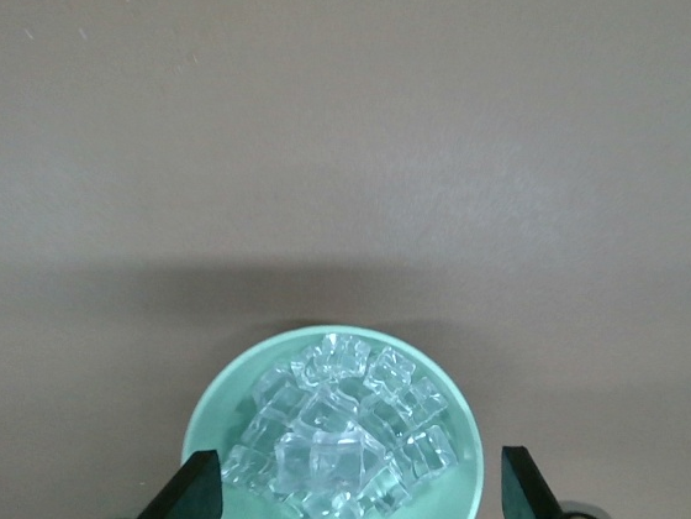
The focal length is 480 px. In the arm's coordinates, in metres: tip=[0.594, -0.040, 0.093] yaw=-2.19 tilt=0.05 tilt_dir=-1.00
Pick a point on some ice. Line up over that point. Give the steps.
Ice: pixel (388, 377)
Where the gripper would land: (366, 398)
Error right in the picture ≈ 0.010 m
Error up in the picture ≈ 0.011 m
Picture right, in the arm's axes = (cos(yaw), sin(yaw)) = (cos(-2.19), sin(-2.19)) = (-0.580, -0.814)
Picture up, in the arm's axes = (-sin(yaw), cos(yaw)) = (0.814, -0.580)
Move = error right × picture right + error up × picture up = 0.010 × (-0.580, -0.814) + 0.011 × (0.814, -0.580) = (0.003, -0.015) m
New position = tip + move = (0.594, -0.040) + (0.003, -0.015) = (0.597, -0.055) m
Distance to move = √(0.003² + (-0.015)²) = 0.015 m
Lined up already (within 0.02 m)? 0.015 < 0.02, so yes
